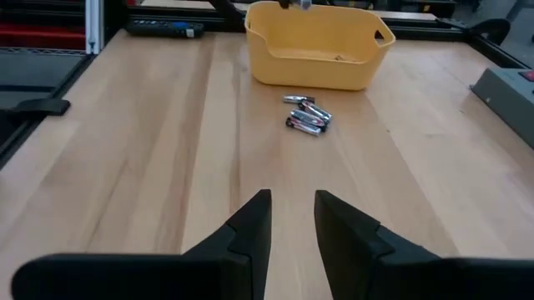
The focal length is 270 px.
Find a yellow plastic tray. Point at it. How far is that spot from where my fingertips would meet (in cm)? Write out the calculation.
Where the fingertips would meet: pixel (295, 197), depth ≈ 10.9 cm
Yellow plastic tray: pixel (315, 49), depth ≈ 47.3 cm
Ahead = object depth - fingertip depth = 47.3 - 10.9 = 36.4 cm
Right of the fingertips ≈ 7.2 cm
Down from the fingertips ≈ -19.8 cm
Distance = √(ahead² + right² + down²) = √(36.4² + 7.2² + (-19.8)²) = 42.1 cm
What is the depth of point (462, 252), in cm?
22.9
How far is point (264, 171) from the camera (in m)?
0.279
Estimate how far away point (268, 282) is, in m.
0.201
